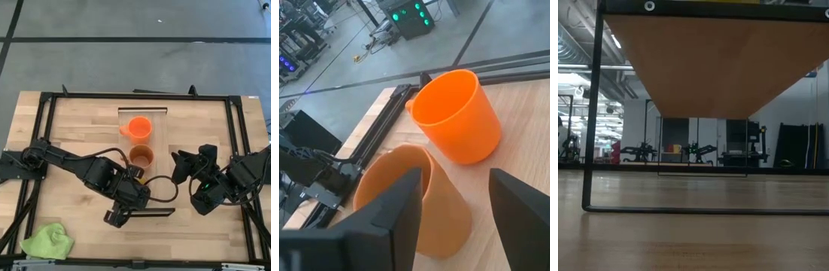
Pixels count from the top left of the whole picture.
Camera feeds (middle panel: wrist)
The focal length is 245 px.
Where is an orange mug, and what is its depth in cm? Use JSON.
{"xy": [455, 123], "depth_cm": 25.7}
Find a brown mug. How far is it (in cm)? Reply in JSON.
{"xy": [446, 217], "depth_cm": 21.8}
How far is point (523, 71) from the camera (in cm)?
37.2
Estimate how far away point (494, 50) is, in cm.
257.8
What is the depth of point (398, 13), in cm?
373.4
